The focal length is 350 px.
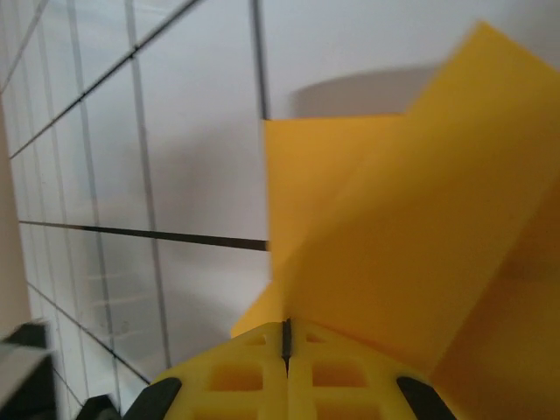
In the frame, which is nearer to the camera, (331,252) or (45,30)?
(331,252)

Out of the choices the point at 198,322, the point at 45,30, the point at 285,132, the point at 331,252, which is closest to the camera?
the point at 331,252

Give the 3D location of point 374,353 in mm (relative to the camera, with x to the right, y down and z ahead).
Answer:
(20, 29, 71)

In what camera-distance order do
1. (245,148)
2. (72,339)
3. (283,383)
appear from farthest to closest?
(72,339)
(245,148)
(283,383)

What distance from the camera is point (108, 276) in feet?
0.853

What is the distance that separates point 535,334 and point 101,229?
26.5 cm

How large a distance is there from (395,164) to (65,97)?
31.3 cm

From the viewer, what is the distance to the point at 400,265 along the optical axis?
7.0 centimetres

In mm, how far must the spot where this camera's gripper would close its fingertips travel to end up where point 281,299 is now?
11

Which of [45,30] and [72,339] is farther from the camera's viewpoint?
[72,339]

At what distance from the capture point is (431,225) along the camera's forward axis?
2.58 inches

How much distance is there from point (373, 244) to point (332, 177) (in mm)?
25

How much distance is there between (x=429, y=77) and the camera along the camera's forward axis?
7.9 centimetres

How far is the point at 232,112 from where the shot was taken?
0.431 feet

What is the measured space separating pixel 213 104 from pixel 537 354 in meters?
0.129

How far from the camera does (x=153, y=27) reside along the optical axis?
0.553ft

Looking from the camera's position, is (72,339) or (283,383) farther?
(72,339)

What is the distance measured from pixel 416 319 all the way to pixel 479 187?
29 mm

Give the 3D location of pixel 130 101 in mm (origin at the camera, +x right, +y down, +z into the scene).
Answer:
(-85, -64, 196)

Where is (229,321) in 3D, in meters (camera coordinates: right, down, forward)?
(-0.022, 0.047, 0.149)

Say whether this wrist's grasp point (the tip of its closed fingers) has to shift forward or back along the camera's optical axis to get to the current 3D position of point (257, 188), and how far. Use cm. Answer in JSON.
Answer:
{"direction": "forward", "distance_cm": 3.3}

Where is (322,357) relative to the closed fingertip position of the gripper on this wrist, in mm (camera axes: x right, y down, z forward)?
(7, -5, -22)

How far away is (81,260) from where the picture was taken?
30.9 centimetres

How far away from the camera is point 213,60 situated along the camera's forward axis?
0.137m

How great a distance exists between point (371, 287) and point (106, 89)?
219 mm

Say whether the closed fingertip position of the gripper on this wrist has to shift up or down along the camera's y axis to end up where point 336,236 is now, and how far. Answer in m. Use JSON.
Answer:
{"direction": "up", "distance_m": 0.029}

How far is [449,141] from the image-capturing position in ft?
0.209
